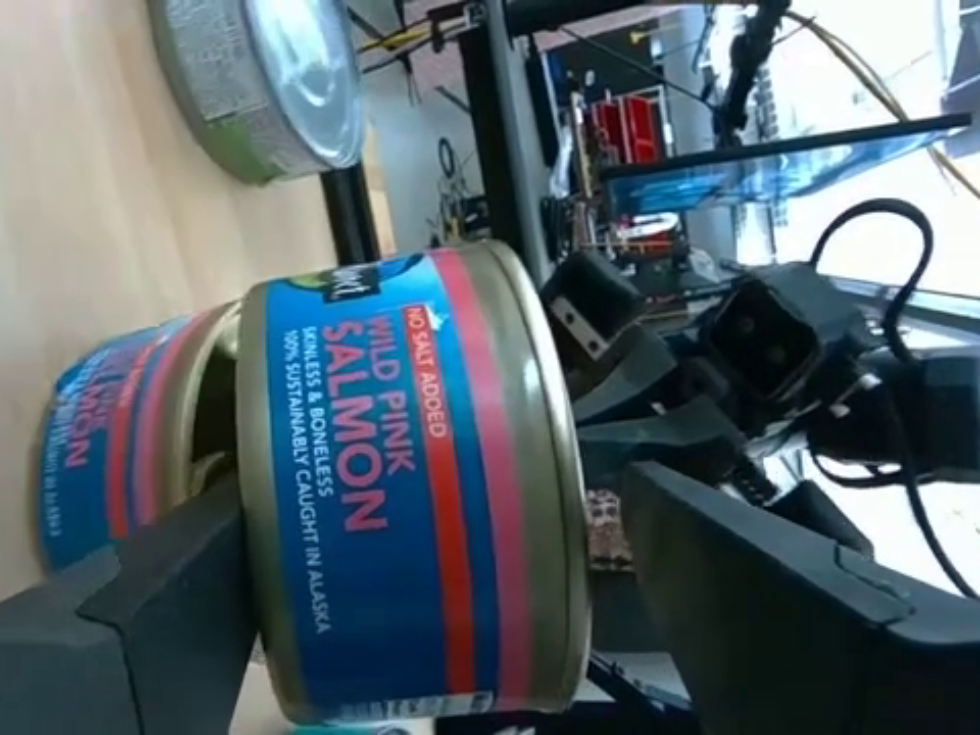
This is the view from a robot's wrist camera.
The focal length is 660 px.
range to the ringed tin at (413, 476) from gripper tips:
2 cm
